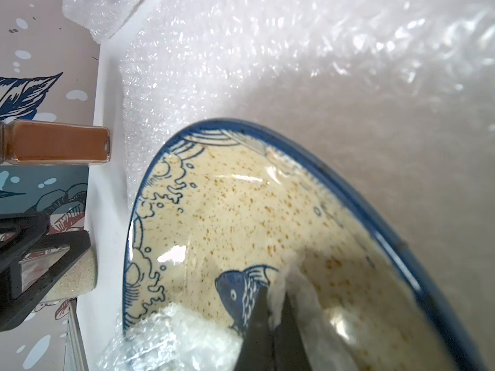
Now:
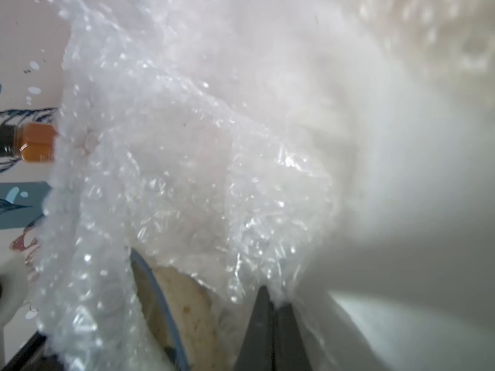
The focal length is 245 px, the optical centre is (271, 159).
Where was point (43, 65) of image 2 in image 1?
[33, 24]
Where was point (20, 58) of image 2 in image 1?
[3, 14]
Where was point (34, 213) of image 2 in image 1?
[28, 201]
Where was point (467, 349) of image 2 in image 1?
out of view
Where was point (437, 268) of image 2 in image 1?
out of view
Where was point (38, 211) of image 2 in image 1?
[31, 199]
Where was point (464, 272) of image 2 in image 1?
out of view
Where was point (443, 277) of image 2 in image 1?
out of view
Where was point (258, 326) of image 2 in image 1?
on the gripper
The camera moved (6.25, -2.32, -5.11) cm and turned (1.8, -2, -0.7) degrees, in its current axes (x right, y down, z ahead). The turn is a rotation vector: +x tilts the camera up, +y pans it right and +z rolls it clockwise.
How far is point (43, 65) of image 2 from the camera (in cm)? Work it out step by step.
In image 1: (33, 24)
Lens distortion: small, but non-square pixels can throw off triangulation
Estimated depth ≈ 41.9 cm
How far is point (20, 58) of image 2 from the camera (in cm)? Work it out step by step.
In image 1: (3, 14)
Lens distortion: small, but non-square pixels can throw off triangulation
Estimated depth ≈ 39.9 cm
